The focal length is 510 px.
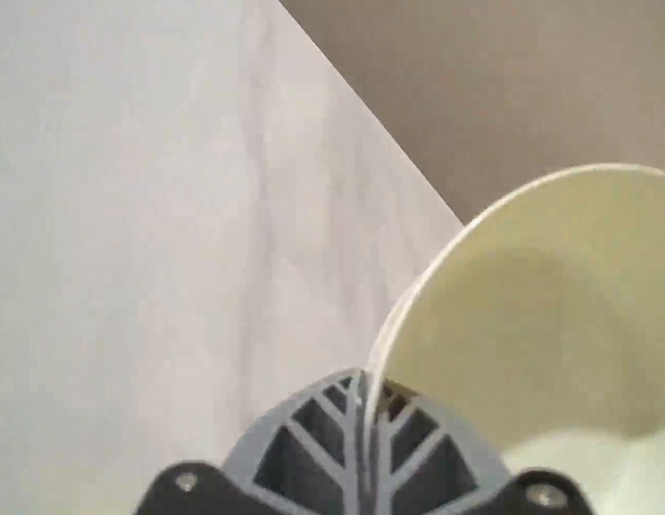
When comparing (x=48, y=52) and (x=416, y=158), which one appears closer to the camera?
(x=48, y=52)

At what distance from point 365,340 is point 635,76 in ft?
2.330

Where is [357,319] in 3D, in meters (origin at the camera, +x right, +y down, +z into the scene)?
(0.027, 0.068, 0.554)

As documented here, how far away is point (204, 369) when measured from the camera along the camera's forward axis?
40.3 cm

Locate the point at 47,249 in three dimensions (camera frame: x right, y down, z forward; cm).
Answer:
(-20.1, -0.5, 35.1)

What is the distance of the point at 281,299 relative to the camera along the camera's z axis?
489 mm

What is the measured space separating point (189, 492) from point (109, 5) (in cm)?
52.7

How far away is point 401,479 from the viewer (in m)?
0.086

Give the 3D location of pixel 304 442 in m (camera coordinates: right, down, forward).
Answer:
(-0.006, 0.035, 0.096)

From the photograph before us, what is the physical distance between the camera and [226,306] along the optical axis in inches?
17.33

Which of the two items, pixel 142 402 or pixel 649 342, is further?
pixel 142 402

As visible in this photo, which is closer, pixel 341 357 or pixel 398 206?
pixel 341 357

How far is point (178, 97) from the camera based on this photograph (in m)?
0.494

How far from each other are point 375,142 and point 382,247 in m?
0.181

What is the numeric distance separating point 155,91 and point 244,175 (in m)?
0.117

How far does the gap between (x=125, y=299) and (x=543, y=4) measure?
0.809 meters

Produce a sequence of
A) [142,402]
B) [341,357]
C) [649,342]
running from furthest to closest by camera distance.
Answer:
[341,357] > [142,402] > [649,342]

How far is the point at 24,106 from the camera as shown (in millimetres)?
376

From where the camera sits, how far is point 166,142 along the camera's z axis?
1.520ft

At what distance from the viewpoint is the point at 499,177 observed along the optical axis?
104.2 centimetres

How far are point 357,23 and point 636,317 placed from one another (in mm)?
862

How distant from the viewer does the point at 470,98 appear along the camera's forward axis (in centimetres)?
94.6

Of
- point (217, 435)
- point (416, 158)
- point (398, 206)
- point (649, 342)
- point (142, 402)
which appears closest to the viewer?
point (649, 342)
